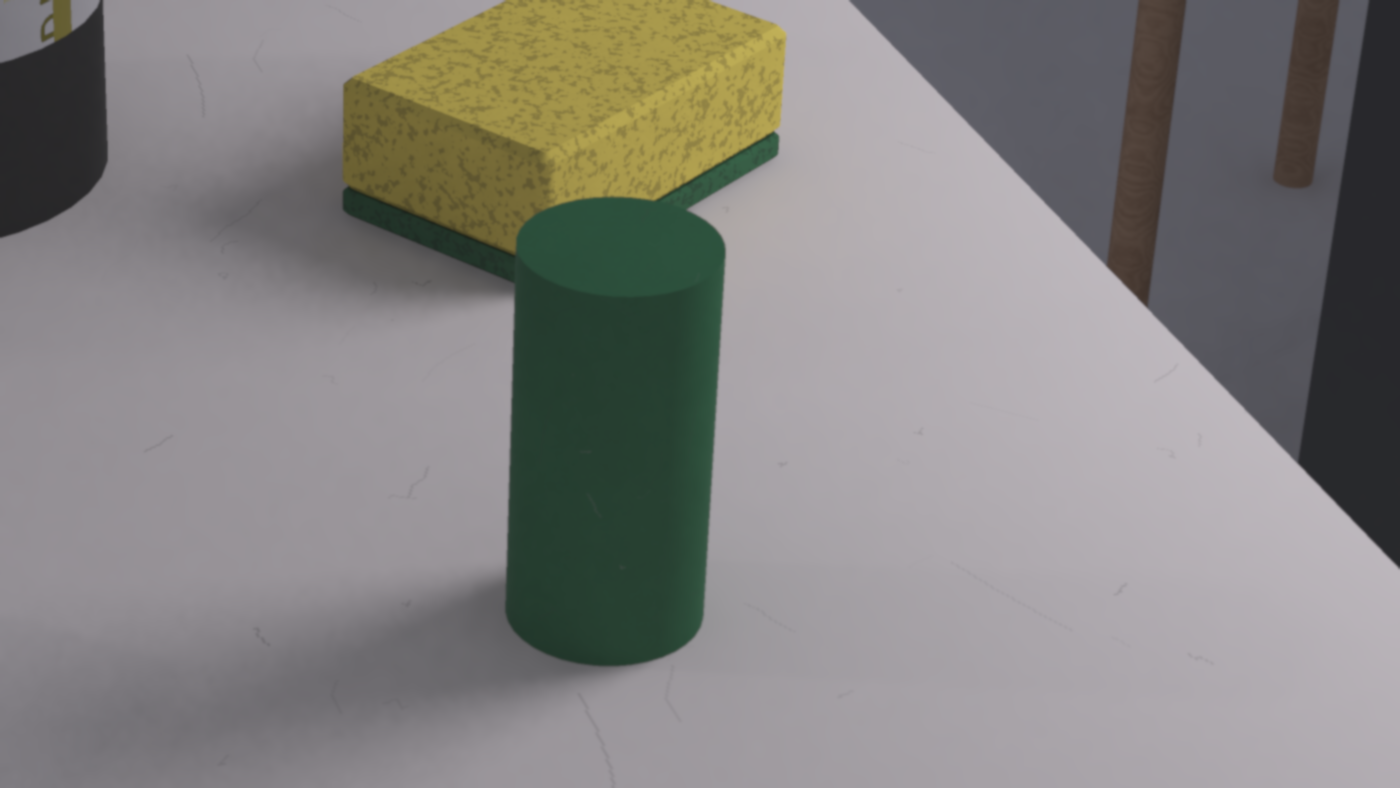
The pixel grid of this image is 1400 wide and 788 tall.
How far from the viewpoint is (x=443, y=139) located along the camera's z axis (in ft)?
2.555

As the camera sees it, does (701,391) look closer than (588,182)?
Yes

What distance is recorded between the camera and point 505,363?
75.6 cm

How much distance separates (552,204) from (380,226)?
4.8 centimetres

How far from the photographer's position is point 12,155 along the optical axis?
0.782 m

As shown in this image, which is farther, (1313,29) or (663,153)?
(1313,29)

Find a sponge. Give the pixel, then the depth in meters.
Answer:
[558, 117], 0.780 meters

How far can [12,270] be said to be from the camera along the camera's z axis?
2.554ft

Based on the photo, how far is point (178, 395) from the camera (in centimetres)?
73.9

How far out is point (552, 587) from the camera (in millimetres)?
661

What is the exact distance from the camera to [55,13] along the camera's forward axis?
0.777 m

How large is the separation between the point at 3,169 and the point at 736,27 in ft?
0.524

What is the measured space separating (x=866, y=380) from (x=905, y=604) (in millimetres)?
80

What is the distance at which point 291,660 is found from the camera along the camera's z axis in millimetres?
664

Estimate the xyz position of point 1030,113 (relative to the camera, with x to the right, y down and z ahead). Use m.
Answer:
(0.239, -0.203, 2.742)

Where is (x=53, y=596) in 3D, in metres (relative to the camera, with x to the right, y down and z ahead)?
(-0.115, 0.036, 0.677)

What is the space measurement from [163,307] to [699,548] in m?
0.155

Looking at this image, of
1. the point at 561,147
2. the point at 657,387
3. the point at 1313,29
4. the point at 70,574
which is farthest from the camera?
the point at 1313,29
